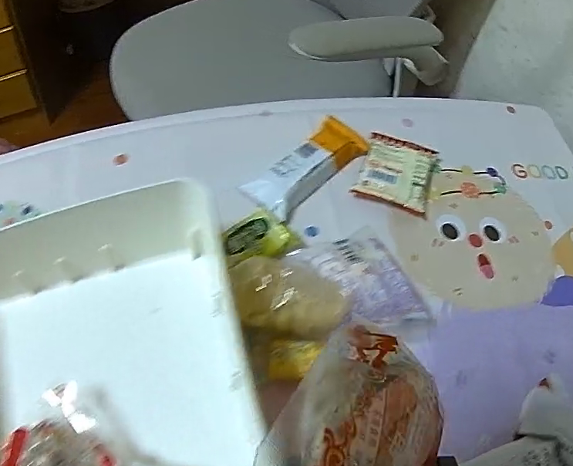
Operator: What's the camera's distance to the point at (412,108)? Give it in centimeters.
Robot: Maybe 50.3 centimeters.
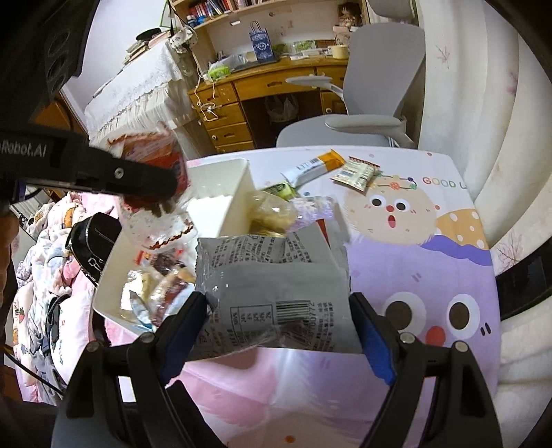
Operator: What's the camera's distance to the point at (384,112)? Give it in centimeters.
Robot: Maybe 56.1 centimeters.
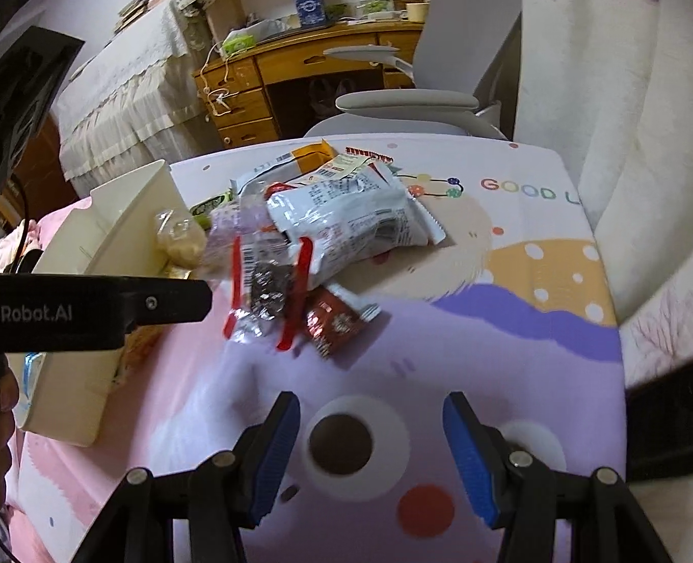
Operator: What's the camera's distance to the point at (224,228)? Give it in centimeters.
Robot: Maybe 25.2 centimeters.
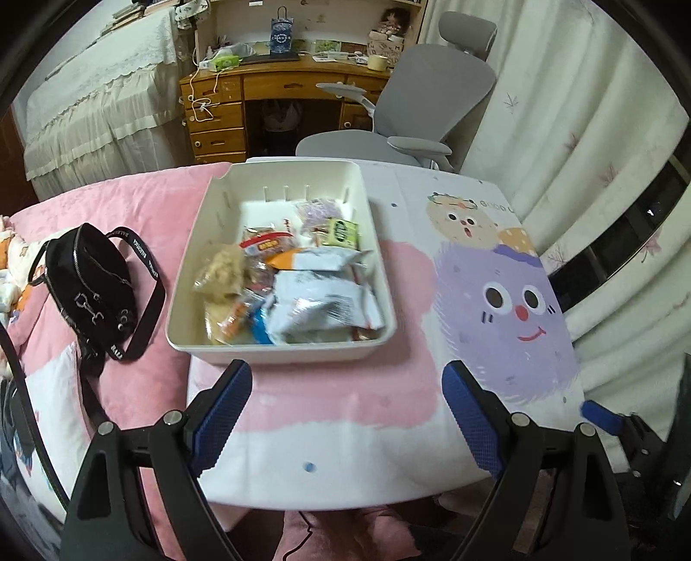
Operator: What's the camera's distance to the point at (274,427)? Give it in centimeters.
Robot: Maybe 27.8 centimeters.
